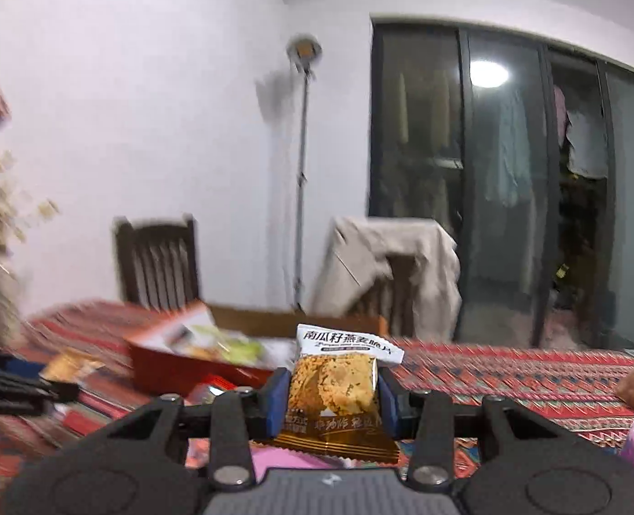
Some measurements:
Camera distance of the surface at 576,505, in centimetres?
3.1
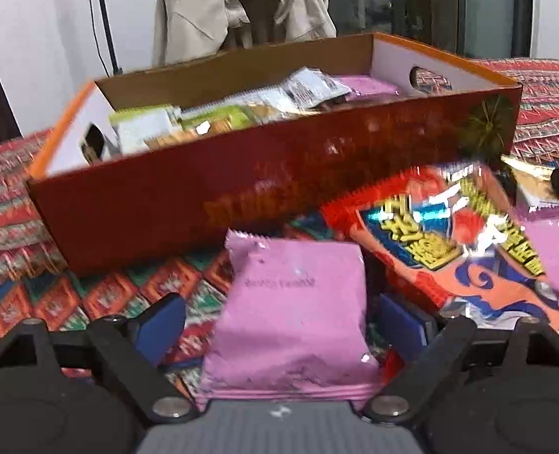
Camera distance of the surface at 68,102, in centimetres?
141.3
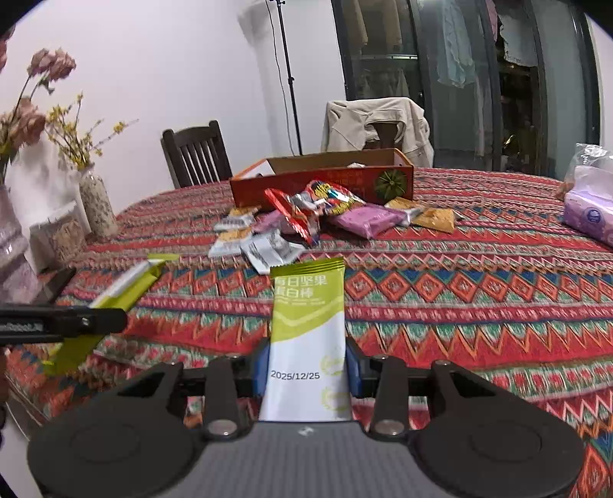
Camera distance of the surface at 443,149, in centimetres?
195.2
